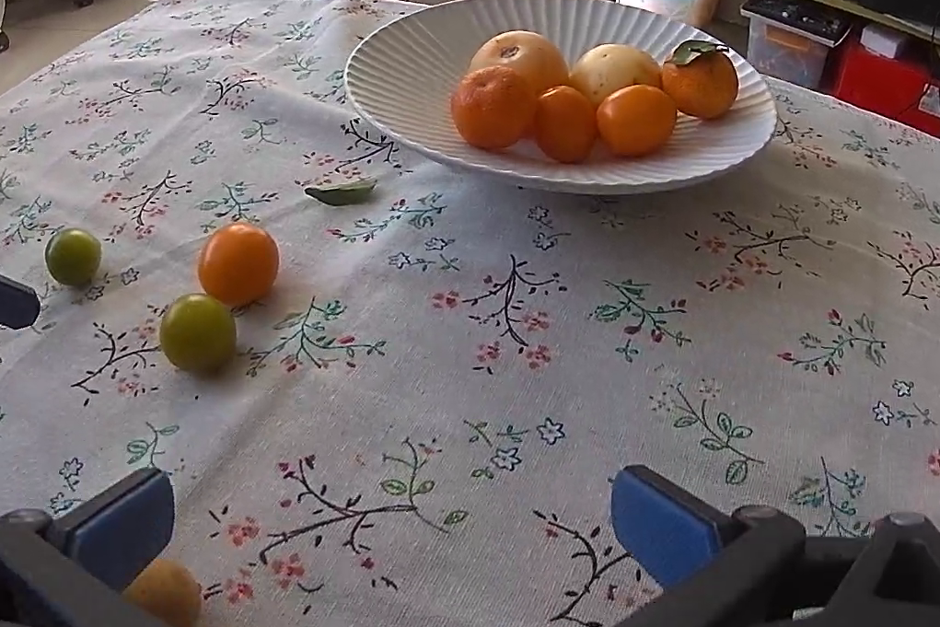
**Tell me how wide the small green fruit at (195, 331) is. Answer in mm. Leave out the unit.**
29

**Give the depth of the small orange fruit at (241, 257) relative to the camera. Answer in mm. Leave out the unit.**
266

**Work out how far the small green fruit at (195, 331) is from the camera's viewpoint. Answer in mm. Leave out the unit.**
242

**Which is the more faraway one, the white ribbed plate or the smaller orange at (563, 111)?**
white ribbed plate

